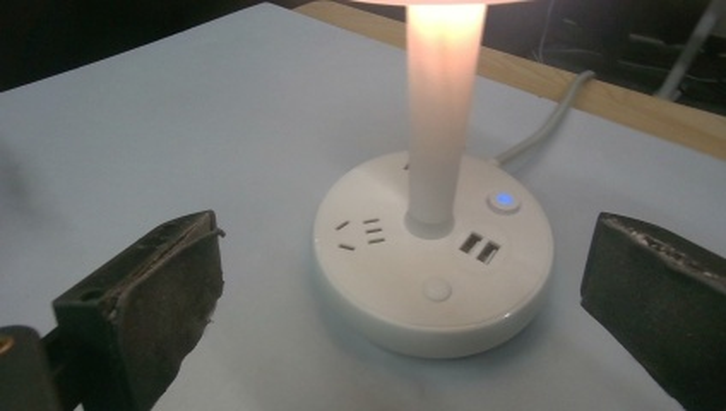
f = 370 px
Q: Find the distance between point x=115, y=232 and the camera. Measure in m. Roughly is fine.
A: 0.23 m
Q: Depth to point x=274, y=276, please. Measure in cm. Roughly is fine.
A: 20 cm
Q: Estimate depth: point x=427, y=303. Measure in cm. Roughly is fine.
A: 15 cm
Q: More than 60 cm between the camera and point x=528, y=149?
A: no
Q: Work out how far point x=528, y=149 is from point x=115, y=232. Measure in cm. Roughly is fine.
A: 28 cm
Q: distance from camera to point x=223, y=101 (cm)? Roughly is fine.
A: 33 cm
